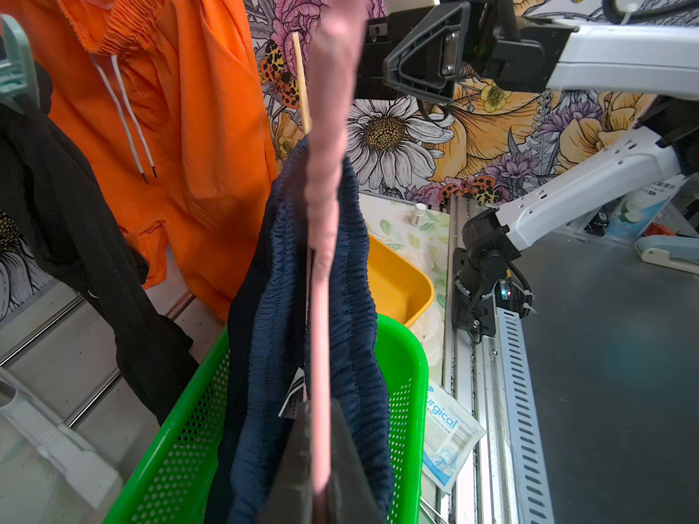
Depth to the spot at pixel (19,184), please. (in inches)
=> ~7.1 in.
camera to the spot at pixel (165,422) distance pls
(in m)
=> ~0.297 m.
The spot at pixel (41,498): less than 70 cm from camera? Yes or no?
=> Yes.
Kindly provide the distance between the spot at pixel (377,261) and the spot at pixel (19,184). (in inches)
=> ~19.9 in.
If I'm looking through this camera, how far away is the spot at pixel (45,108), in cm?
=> ~15.4 cm.
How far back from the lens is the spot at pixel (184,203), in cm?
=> ~44.2 cm.
